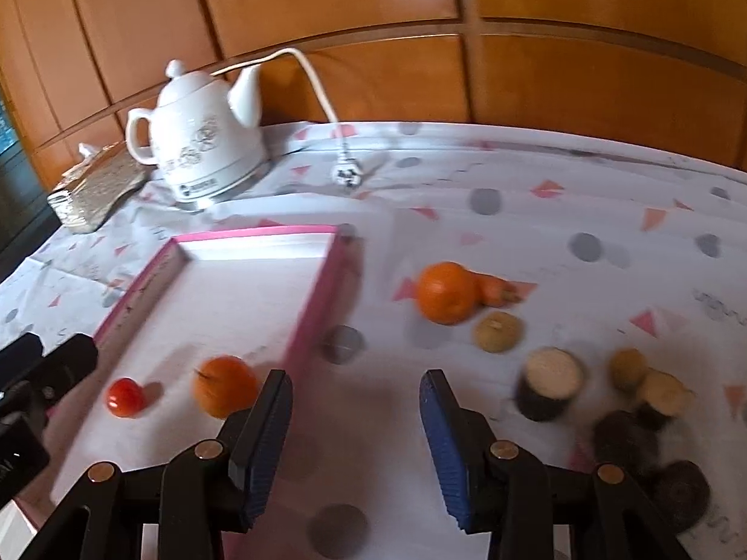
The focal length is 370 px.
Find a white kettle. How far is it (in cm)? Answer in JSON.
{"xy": [203, 125], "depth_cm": 39.3}
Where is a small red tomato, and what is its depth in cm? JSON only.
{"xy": [122, 399], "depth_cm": 21.2}
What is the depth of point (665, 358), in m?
0.181
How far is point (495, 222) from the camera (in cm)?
30.9
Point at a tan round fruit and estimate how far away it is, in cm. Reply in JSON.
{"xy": [499, 333], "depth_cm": 20.8}
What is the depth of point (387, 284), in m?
0.277
